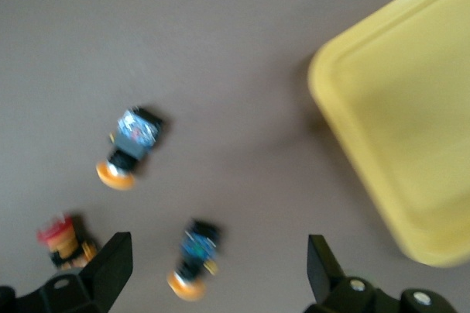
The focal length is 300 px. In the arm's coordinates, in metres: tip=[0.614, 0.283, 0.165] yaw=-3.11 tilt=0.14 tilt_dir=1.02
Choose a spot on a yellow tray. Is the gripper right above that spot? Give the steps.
Yellow tray: pixel (399, 84)
Spot straight below the gripper: (242, 152)
Gap right in the image ≈ 0.159 m
Gap up in the image ≈ 0.073 m
Image right, in the arm's axes = (cos(yaw), sin(yaw)) = (cos(-3.11), sin(-3.11)) = (-1.000, -0.032)
Image up, in the arm's axes = (-sin(yaw), cos(yaw)) = (0.032, -1.000)
Move = gap right * image right + gap up * image up = 0.159 * (-1.000, -0.032) + 0.073 * (0.032, -1.000) = (-0.157, -0.078) m
Goal = tip + move = (0.614, 0.283) + (-0.157, -0.078) = (0.457, 0.205) m
Distance to move = sqrt((-0.157)^2 + (-0.078)^2) = 0.175 m
Lined up (within 0.02 m)? 0.175 >= 0.02, so no
